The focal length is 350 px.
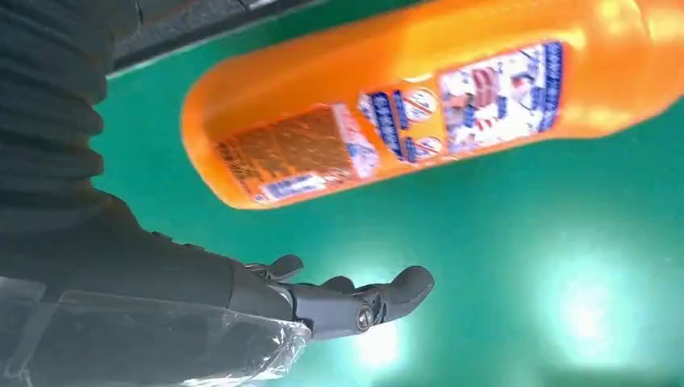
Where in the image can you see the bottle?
[420,105]

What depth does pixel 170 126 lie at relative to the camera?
10.17 inches
